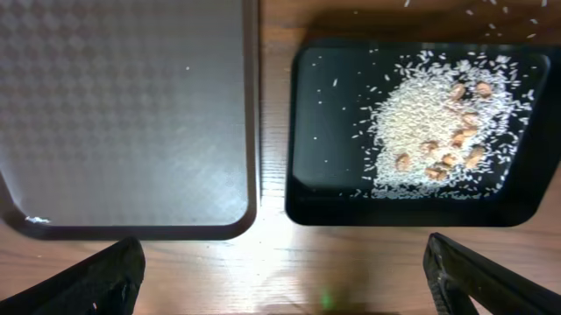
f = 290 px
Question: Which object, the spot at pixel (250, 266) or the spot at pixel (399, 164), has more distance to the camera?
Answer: The spot at pixel (250, 266)

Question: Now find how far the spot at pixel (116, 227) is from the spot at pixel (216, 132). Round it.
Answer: Roughly 18 cm

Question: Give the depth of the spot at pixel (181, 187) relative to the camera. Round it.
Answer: Roughly 32 cm

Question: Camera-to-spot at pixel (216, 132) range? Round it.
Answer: Roughly 30 cm

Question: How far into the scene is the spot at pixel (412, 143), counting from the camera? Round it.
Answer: Roughly 30 cm

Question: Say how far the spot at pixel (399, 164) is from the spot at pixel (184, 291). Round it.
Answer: Roughly 33 cm

